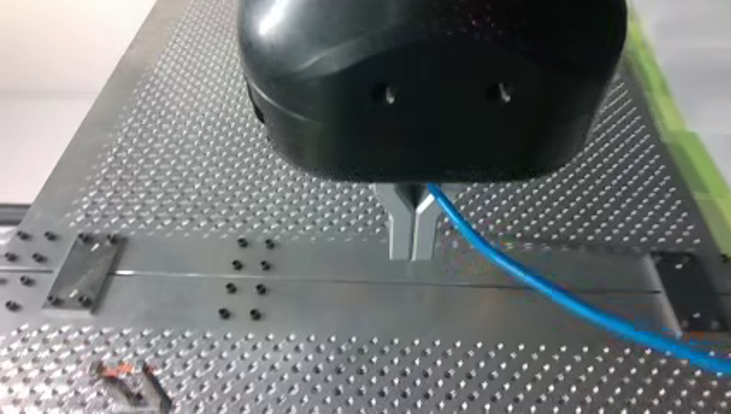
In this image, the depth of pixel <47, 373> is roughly 48 cm.
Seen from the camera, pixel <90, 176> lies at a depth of 65 cm.
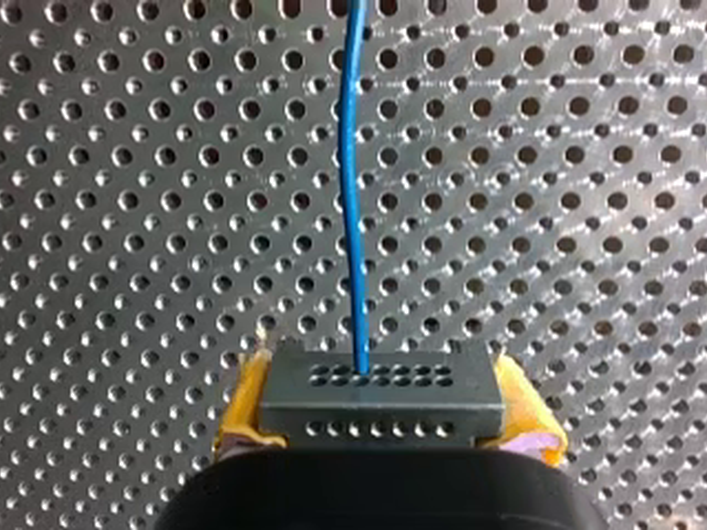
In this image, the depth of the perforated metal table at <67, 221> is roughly 32 cm.
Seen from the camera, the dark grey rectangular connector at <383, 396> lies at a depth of 11 cm.
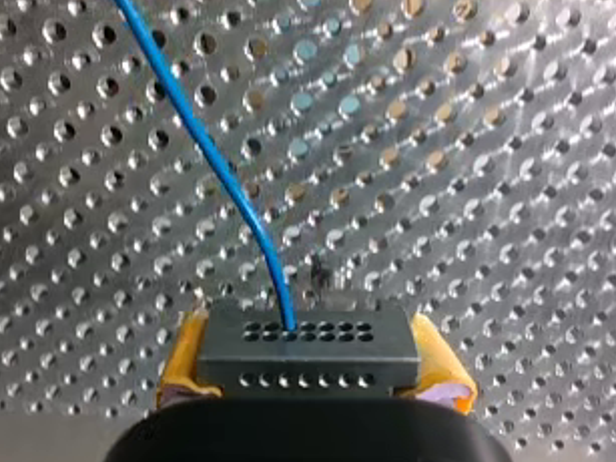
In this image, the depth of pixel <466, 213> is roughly 27 cm.
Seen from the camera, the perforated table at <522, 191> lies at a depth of 27 cm.
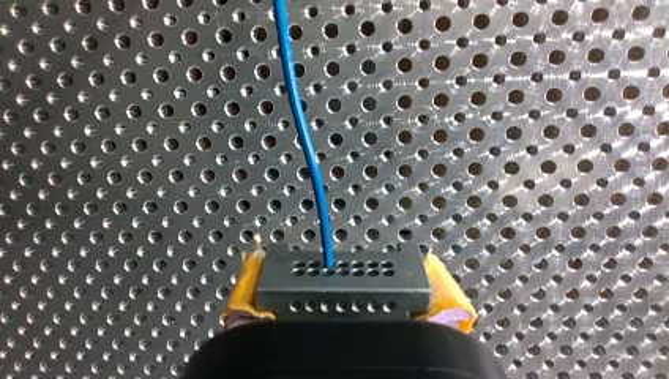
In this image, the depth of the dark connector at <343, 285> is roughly 11 cm.
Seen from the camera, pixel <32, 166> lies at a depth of 30 cm.
